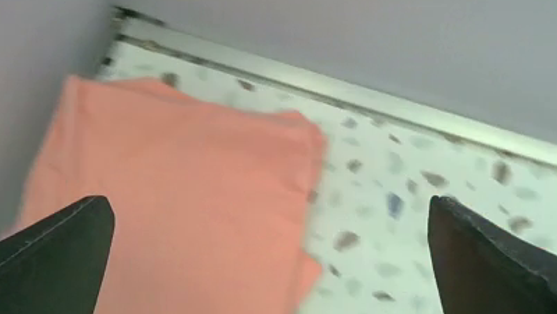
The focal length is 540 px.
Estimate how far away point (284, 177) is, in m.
0.462
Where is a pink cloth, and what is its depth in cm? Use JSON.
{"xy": [209, 183], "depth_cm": 45.6}
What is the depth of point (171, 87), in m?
0.519
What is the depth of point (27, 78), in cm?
46.1
